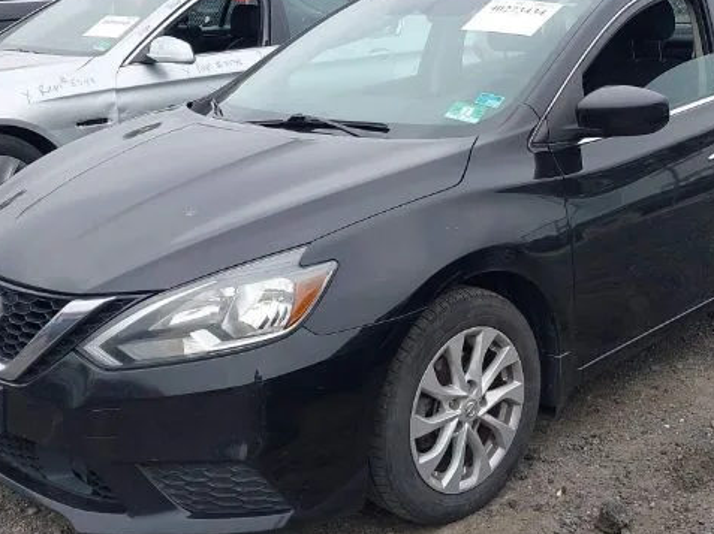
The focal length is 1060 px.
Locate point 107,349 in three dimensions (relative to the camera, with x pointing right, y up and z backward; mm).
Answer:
(-623, -205, -2732)

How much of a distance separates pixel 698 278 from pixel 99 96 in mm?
3528

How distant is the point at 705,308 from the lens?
400 centimetres

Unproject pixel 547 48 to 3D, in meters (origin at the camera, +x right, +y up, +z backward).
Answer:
(0.65, 0.75, -3.56)

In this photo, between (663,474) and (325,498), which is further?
(663,474)

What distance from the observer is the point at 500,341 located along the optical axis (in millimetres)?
3171

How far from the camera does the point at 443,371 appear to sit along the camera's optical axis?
10.0 feet

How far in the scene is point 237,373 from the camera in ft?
8.80

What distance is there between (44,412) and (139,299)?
1.24ft

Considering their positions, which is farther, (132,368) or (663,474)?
(663,474)

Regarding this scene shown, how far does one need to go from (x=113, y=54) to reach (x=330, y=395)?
12.7 feet

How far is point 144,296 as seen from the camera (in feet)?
9.02

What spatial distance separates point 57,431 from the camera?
278 centimetres

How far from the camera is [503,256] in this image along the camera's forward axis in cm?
310

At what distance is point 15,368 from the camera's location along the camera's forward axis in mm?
2844

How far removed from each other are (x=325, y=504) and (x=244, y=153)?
1174 mm

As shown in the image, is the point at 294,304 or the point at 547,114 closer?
the point at 294,304

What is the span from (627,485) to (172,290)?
1.63 m

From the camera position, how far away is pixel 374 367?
9.24ft

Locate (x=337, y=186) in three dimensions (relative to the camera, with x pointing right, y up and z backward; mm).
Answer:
(-54, 231, -3032)

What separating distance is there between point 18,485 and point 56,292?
0.57 m

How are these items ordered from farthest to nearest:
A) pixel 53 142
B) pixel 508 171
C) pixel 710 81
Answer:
pixel 53 142
pixel 710 81
pixel 508 171

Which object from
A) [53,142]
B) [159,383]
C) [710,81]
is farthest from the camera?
[53,142]
